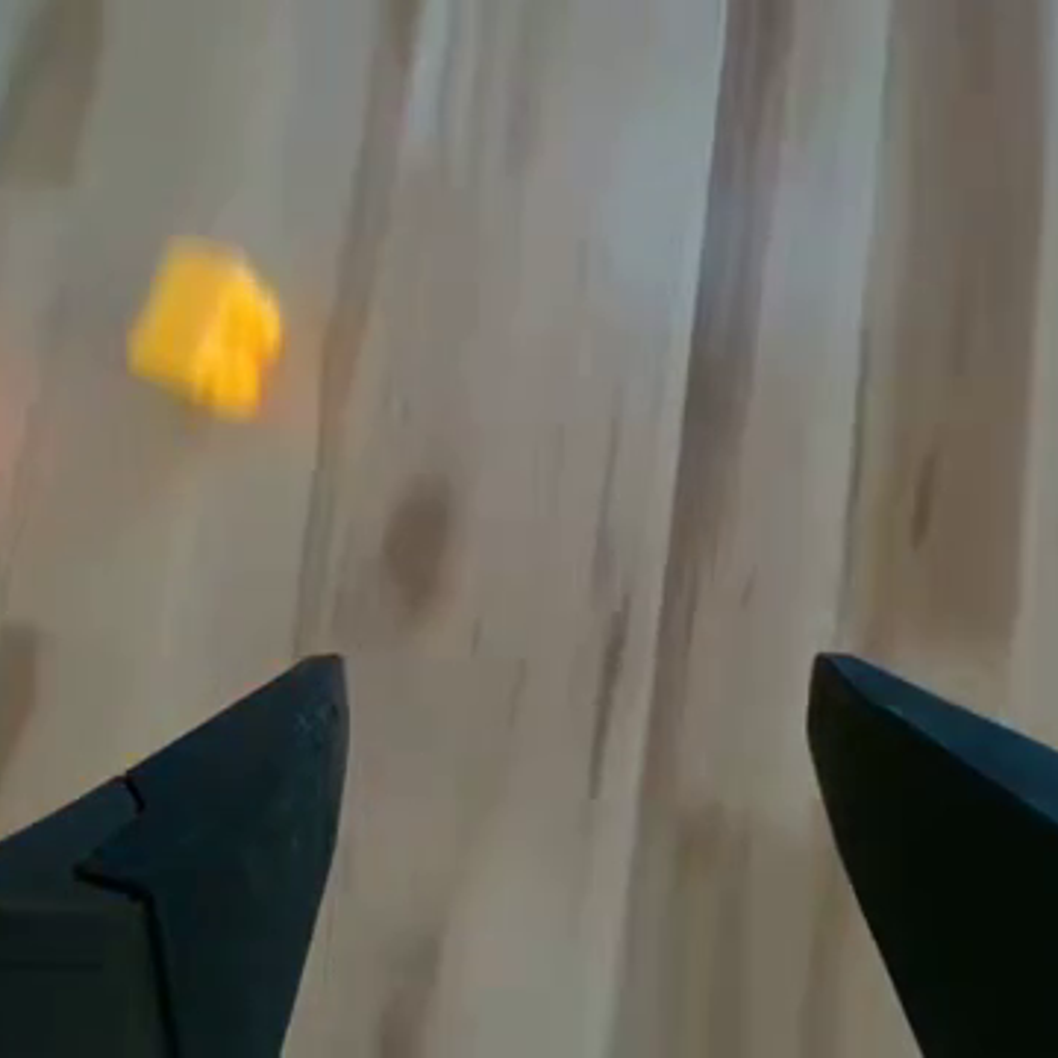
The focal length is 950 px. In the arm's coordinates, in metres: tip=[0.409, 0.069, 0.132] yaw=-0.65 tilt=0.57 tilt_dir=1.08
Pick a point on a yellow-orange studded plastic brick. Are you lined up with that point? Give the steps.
Yellow-orange studded plastic brick: at (207, 333)
Where the gripper would land: (593, 710)
Gap right in the picture ≈ -0.092 m
Gap up in the picture ≈ 0.090 m
Picture right, in the arm's axes = (cos(yaw), sin(yaw)) = (cos(-0.65), sin(-0.65)) = (0.796, -0.605)
Picture up, in the arm's axes = (-sin(yaw), cos(yaw)) = (0.605, 0.796)
Move = gap right × picture right + gap up × picture up = -0.092 × (0.796, -0.605) + 0.090 × (0.605, 0.796) = (-0.019, 0.127) m
New position = tip + move = (0.409, 0.069) + (-0.019, 0.127) = (0.390, 0.196) m
Length of the move = √((-0.019)² + 0.127²) = 0.128 m
Lined up (within 0.02 m)? 0.128 ≥ 0.02, so no
